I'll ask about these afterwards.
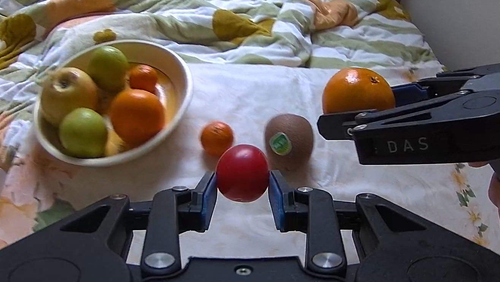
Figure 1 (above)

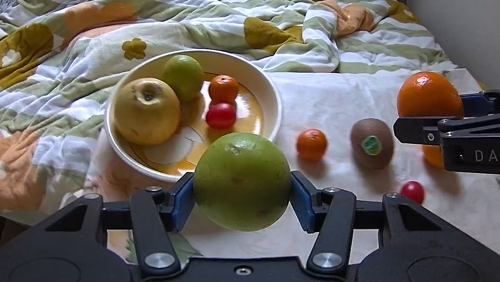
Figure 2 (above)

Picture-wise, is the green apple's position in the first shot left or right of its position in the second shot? left
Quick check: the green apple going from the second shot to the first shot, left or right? left
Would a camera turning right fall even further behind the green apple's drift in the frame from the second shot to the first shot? yes
